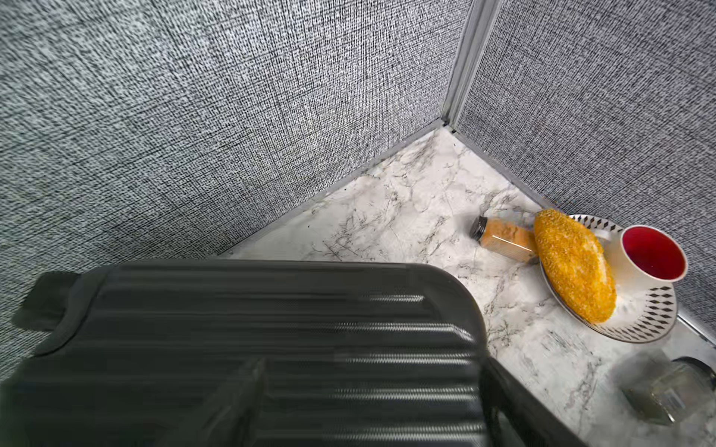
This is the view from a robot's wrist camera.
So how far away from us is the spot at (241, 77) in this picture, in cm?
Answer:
31.7 cm
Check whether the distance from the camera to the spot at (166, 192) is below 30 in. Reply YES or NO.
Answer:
YES
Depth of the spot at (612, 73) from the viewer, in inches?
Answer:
14.9 in
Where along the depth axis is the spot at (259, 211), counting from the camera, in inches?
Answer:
18.0 in
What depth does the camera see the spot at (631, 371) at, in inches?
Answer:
14.6 in
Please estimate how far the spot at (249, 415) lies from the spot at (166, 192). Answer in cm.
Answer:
36.3 cm
